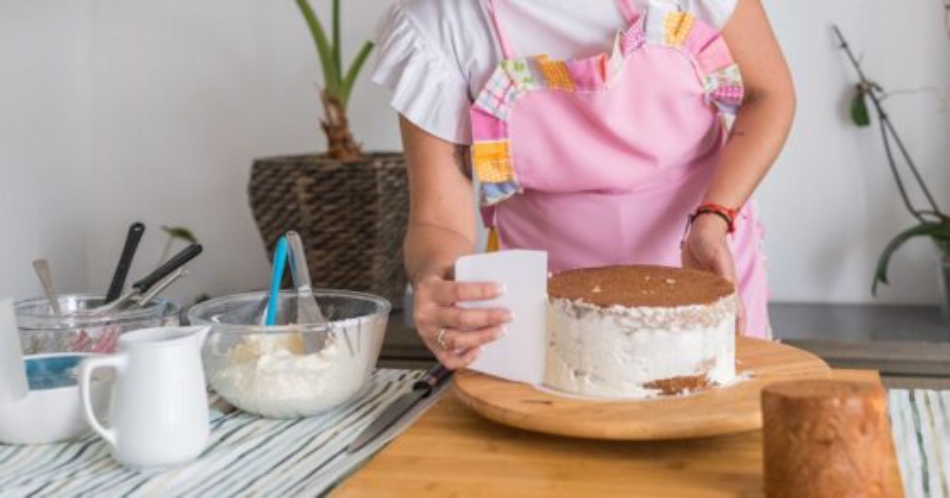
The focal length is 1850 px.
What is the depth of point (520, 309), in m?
1.881
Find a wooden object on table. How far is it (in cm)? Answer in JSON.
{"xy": [644, 412], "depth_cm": 176.2}
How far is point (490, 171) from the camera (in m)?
2.245
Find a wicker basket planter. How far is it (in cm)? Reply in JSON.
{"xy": [337, 217], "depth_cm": 303.0}
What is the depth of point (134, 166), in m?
3.530
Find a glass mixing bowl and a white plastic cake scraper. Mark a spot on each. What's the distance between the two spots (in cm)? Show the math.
Glass mixing bowl: at (290, 351), depth ~ 190.0 cm
White plastic cake scraper: at (522, 307), depth ~ 188.0 cm
Offset in the image plane ~ 24.2 cm
Depth offset = 190.0 - 188.0 = 2.0 cm
Straight-line distance = sqrt(offset in the image plane**2 + depth offset**2) = sqrt(24.2**2 + 2.0**2) = 24.3 cm
